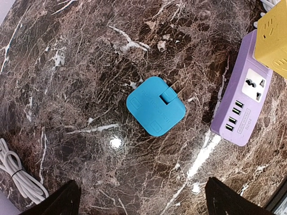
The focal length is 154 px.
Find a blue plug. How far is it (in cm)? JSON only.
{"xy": [155, 105], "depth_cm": 18.6}
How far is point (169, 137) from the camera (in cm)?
20.2
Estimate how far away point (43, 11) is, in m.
0.212
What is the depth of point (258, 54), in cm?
12.6
